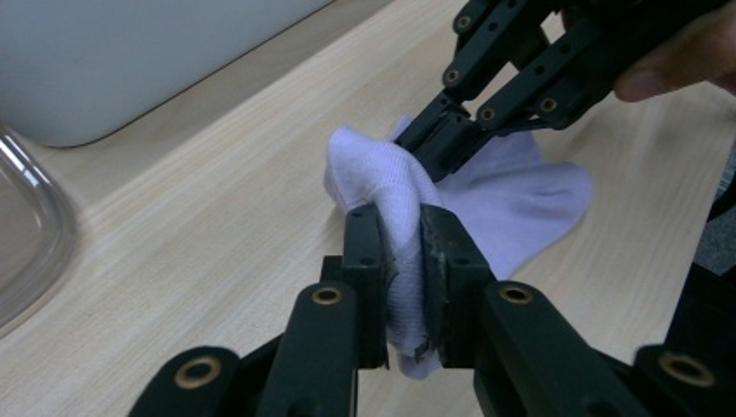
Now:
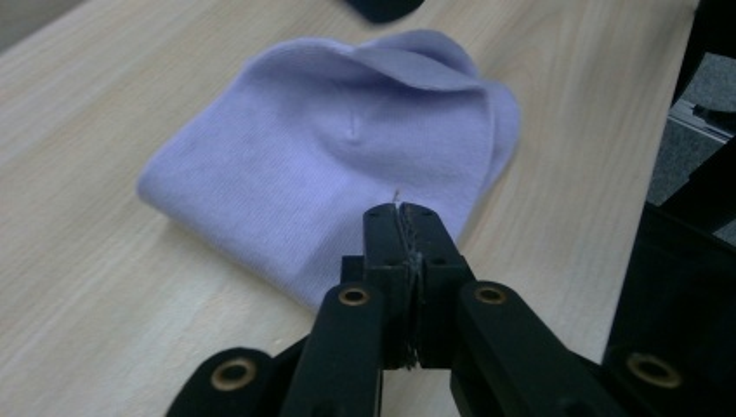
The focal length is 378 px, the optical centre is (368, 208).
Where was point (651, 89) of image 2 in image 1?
[706, 165]
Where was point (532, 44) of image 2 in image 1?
[602, 122]
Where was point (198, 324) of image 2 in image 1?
hidden
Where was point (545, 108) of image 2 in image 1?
[613, 173]
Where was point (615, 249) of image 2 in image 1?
[668, 287]
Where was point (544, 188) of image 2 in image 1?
[610, 234]
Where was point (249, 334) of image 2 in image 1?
hidden
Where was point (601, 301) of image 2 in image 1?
[655, 324]
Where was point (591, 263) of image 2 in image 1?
[647, 295]
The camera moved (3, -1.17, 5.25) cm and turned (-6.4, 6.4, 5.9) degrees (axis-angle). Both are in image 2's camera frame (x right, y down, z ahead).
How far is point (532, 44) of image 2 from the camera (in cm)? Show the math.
Match in image 1: (602, 122)
Lens distortion: small
With the camera's turn undone = (602, 122) rotated by (6.4, -6.4, -5.9) degrees = (542, 62)
Parallax in y = 62 - 44 = 18 px
Pixels from centre = 62 - 208 = -146 px
Depth = (focal length * move down - pixels from centre * move ahead) / parallax = (378 * (-1.17) - (-146) * 5.25) / 18 = (-442.26 - (-766.5)) / 18 = 324.24 / 18 = 18.0 cm
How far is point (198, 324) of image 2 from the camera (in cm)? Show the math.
Match in image 1: hidden, so can't triangulate
Estimated depth ~ 10.6 cm
